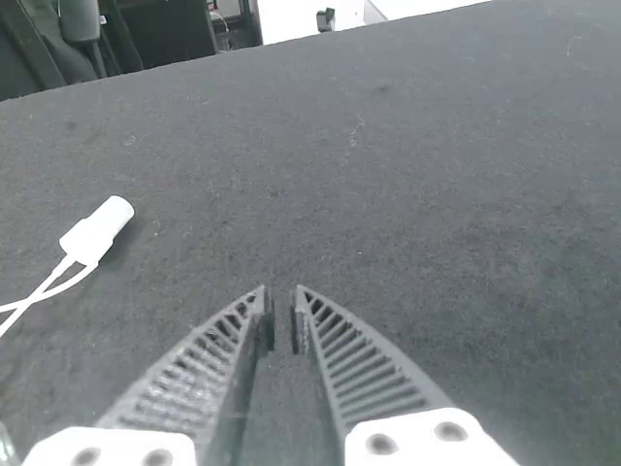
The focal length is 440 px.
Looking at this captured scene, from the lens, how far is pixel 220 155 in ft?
0.97

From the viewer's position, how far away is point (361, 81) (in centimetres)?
33.1

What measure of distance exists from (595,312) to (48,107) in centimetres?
39.8

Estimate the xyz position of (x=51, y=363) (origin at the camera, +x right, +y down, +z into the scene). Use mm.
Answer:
(-123, 66, 214)

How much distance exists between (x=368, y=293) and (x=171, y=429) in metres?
0.15

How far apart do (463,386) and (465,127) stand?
171 millimetres

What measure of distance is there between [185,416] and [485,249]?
0.615 feet

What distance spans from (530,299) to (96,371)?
8.22 inches

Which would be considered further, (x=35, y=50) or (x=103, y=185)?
(x=35, y=50)

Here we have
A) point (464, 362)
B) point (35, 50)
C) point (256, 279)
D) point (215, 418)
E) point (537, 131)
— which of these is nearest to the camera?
point (215, 418)

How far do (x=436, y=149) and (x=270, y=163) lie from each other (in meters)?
0.11

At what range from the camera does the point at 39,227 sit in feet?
0.90

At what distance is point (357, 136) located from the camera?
294mm

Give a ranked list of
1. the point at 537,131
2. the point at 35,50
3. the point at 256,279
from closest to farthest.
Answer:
1. the point at 256,279
2. the point at 537,131
3. the point at 35,50

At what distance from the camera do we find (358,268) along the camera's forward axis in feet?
0.76

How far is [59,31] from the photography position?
2.628 ft

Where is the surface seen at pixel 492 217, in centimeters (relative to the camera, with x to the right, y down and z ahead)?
(10.3, -0.5, 24.1)

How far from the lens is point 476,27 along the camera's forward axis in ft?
1.17

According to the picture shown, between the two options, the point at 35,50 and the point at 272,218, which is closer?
the point at 272,218

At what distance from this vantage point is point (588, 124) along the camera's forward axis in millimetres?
278

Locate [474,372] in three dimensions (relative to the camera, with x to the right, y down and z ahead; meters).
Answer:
(0.074, 0.063, 0.191)

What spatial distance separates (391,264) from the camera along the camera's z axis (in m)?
0.23
